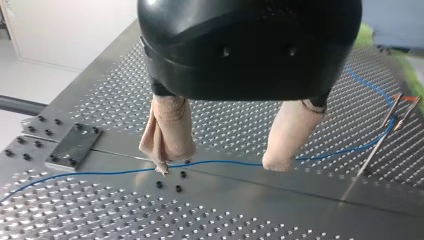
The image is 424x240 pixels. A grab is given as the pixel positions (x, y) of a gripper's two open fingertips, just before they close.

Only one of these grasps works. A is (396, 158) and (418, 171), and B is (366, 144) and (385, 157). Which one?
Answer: B

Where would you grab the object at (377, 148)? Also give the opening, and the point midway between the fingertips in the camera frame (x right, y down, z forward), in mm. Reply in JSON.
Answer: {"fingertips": [[367, 146], [382, 156]], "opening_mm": 28, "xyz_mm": [270, 38, 517]}

